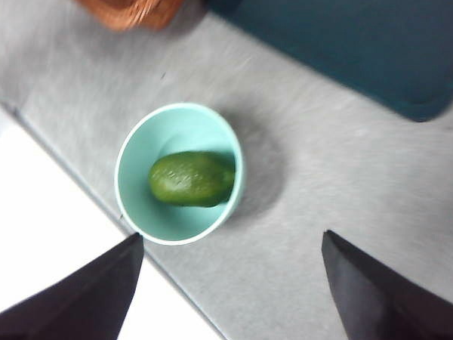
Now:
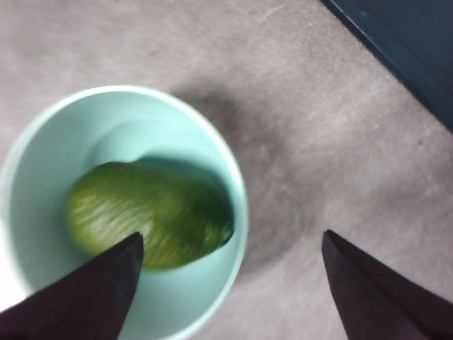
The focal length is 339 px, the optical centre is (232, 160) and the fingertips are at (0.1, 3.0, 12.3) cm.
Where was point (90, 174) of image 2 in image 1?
[159, 160]
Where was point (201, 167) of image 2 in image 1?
[221, 151]
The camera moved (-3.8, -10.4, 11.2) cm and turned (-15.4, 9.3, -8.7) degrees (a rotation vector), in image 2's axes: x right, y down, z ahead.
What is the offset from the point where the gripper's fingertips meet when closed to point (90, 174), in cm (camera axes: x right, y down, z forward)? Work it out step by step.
Same point in image 1: (159, 160)
Lens distortion: small
Corrected for the turn = (159, 160) rotated by (15.4, -9.3, 8.7) degrees = (102, 47)
Disparity in y = 47 − 174 = -127 px
Pixels from centre = 47 − 160 = -113 px
Depth = (focal length × move down − pixels from centre × move ahead) / disparity = (339 × (-10.4) − (-113) × 11.2) / (-127) = (-3525.6 − (-1265.6)) / (-127) = -2260 / (-127) = 17.8 cm
Right of the camera = (x − centre x) × depth / focal length = (90 − 232) × 17.8 / 339 = -7.5 cm
Down from the camera = (y − centre y) × depth / focal length = (174 − 160) × 17.8 / 339 = 0.7 cm
From the fingertips = (right, down, depth) − fingertips = (-7.5, 0.7, 17.8) − (0.1, 3.0, 12.3) = (-7.6, -2.3, 5.5) cm
If I closed now, would that point be between the fingertips? no
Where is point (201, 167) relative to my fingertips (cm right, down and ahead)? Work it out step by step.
Same point in image 1: (221, 151)
Lens distortion: small
Corrected for the turn = (221, 151) rotated by (15.4, -9.3, 8.7) degrees = (172, 50)
Disparity in y = 50 − 167 = -117 px
Pixels from centre = 50 − 160 = -110 px
Depth = (focal length × move down − pixels from centre × move ahead) / disparity = (339 × (-10.4) − (-110) × 11.2) / (-117) = (-3525.6 − (-1232)) / (-117) = -2293.6 / (-117) = 19.6 cm
Right of the camera = (x − centre x) × depth / focal length = (201 − 232) × 19.6 / 339 = -1.8 cm
Down from the camera = (y − centre y) × depth / focal length = (167 − 160) × 19.6 / 339 = 0.4 cm
From the fingertips = (right, down, depth) − fingertips = (-1.8, 0.4, 19.6) − (0.1, 3.0, 12.3) = (-1.9, -2.6, 7.3) cm
If I closed now, would that point be between the fingertips? no
